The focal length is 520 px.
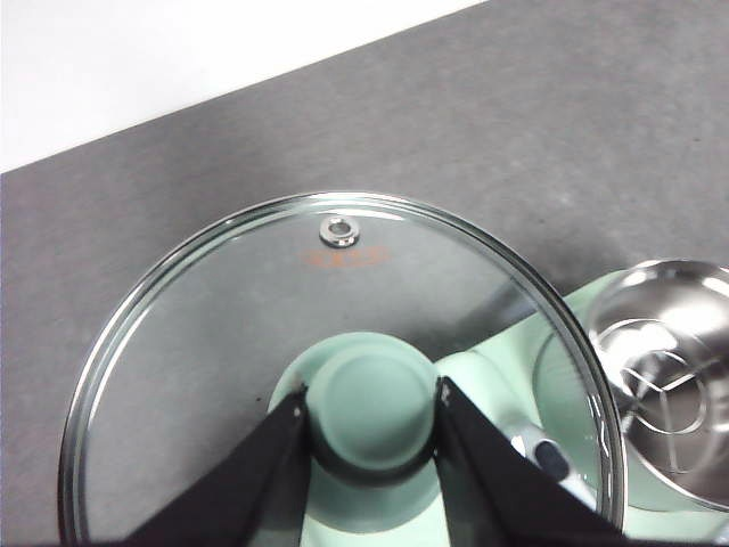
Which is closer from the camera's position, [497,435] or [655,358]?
[497,435]

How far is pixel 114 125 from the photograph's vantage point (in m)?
0.524

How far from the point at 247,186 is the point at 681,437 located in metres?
0.430

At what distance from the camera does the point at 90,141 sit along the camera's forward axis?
52.7 cm

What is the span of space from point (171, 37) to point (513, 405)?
424 millimetres

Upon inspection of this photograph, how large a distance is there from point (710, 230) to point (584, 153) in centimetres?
14.7

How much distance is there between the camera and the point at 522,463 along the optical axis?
0.083m

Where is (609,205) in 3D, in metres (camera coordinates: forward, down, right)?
(0.534, -0.070, 0.243)

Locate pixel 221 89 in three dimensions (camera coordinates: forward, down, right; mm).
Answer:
(555, -197, -162)

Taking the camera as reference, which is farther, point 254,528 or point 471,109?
point 471,109

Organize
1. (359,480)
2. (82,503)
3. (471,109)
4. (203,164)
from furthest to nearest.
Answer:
(471,109) → (203,164) → (82,503) → (359,480)

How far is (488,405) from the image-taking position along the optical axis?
0.358 meters

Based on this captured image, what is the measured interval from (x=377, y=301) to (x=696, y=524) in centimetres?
28.7

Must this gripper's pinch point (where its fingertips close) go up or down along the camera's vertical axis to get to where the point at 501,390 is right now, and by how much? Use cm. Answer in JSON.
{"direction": "down", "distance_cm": 5.2}

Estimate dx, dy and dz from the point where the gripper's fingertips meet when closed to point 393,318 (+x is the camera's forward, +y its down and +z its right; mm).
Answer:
(329, 9, 17)

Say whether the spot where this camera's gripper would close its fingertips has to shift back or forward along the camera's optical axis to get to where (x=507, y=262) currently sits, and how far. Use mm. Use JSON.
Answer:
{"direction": "forward", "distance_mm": 46}

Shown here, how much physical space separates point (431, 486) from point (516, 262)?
8.4 cm

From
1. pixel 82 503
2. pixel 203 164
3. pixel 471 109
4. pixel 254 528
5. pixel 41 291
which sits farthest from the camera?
pixel 471 109

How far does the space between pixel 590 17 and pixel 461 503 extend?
0.713 m

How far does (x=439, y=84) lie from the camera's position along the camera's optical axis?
592 mm

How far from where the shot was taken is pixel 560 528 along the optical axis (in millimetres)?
68

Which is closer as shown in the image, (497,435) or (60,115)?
(497,435)

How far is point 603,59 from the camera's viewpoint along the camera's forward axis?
24.44 inches

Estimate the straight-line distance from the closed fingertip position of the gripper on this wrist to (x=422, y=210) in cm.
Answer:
7.1

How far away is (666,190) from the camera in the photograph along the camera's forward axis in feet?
1.791

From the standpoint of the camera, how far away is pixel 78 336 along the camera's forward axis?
445mm

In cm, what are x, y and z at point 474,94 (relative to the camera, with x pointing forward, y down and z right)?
(58.9, -20.5, 11.5)
